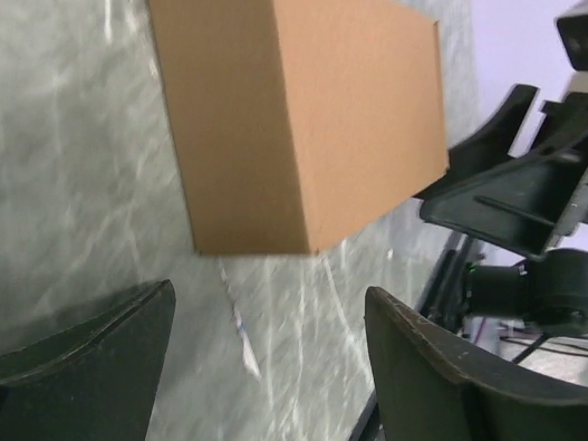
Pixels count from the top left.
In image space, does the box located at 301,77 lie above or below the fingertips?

above

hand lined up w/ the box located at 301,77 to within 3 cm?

no

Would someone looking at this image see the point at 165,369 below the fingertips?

yes

